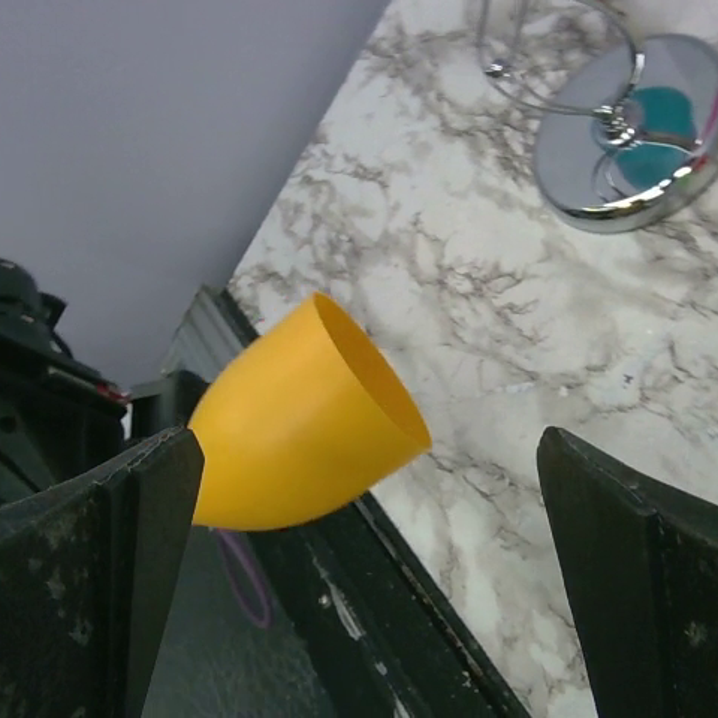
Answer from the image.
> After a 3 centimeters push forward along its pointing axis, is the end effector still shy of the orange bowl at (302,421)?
Yes.
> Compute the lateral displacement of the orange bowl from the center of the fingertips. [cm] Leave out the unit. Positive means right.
-2.5
